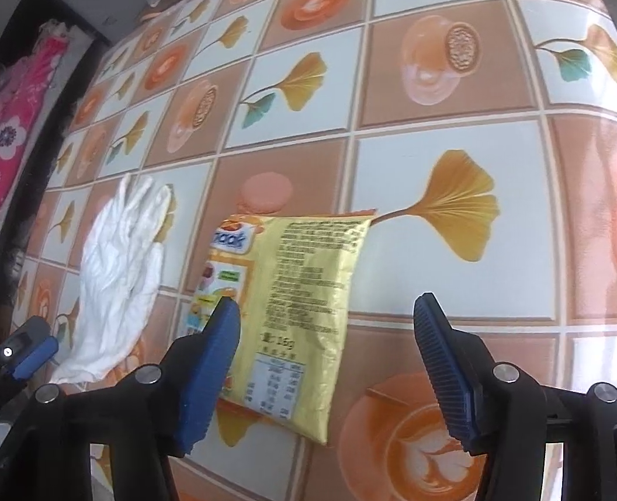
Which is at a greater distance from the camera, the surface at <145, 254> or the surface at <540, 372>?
Farther: the surface at <145, 254>
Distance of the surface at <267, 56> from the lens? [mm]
246 millimeters, roughly.
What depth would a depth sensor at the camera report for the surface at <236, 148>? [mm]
226 millimeters from the camera.
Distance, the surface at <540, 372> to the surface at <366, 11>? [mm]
That's roughly 242 millimeters.
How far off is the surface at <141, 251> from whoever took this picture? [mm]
It's 233 millimeters away.
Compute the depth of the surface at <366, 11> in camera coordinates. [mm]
Roughly 210 millimeters from the viewpoint.
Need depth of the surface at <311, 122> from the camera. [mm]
200 millimeters from the camera.
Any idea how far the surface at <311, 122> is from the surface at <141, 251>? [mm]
Looks like 145 millimeters.
